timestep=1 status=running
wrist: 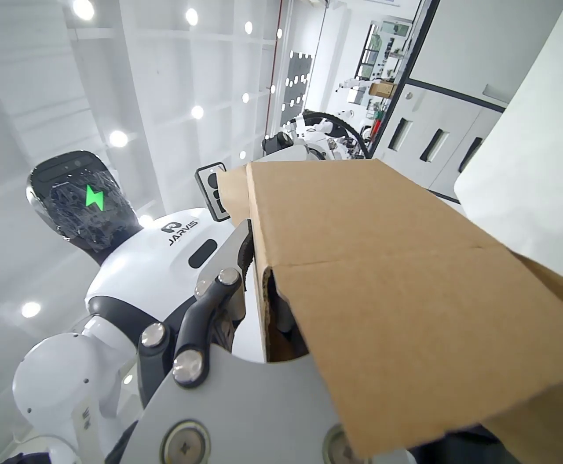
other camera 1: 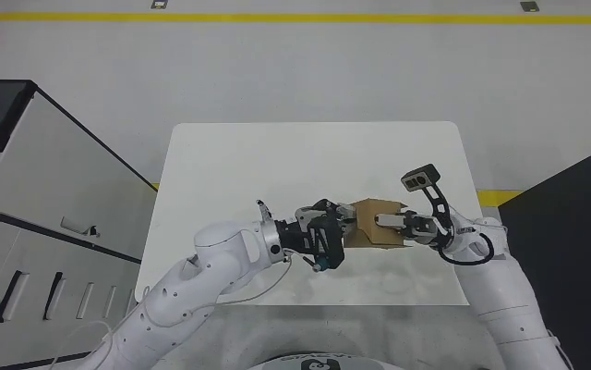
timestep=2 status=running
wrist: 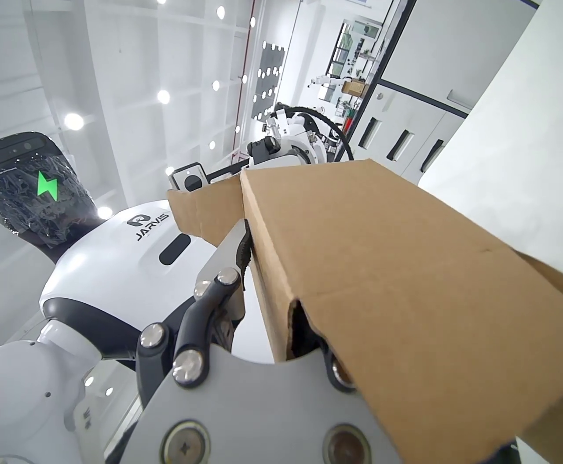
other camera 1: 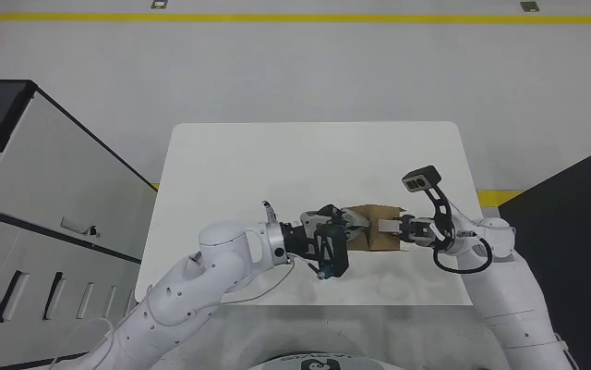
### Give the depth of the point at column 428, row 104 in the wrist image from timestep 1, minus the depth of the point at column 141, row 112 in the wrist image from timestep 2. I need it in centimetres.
-300.7 cm

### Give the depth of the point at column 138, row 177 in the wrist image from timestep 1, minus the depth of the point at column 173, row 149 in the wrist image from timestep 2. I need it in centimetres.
-74.1 cm

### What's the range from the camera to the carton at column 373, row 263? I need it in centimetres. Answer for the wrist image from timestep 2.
About 7.3 cm

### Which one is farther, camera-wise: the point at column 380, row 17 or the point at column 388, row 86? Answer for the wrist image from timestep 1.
The point at column 380, row 17

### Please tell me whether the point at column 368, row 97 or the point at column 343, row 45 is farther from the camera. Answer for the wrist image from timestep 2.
The point at column 343, row 45

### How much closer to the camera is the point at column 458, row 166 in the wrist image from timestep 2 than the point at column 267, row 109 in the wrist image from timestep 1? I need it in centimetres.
597.7 cm

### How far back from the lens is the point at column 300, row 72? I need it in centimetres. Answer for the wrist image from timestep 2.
About 587.1 cm

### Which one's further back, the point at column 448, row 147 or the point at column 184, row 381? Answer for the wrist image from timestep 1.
The point at column 448, row 147

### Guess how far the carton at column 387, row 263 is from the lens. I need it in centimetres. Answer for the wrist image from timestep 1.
About 7.3 cm

